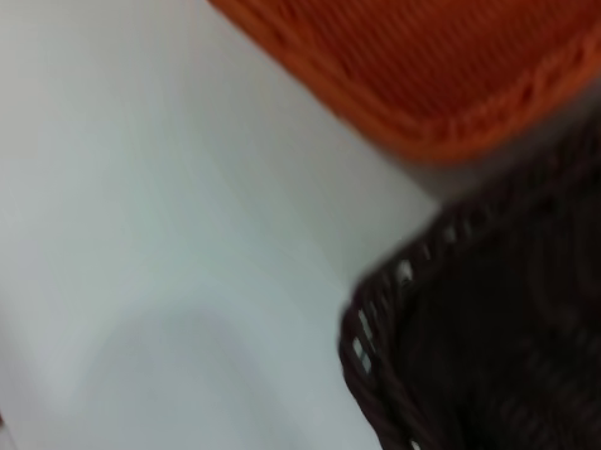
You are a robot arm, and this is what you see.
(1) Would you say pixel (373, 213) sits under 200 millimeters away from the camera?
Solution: no
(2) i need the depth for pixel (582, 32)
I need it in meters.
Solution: 0.383 meters.
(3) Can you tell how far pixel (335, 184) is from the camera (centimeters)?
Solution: Looks like 37.1 centimeters.
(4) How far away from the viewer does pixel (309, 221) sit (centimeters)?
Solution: I'd say 36.6 centimeters.
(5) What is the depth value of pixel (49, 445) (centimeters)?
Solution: Roughly 34.0 centimeters.
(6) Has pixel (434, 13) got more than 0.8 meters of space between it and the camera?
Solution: no
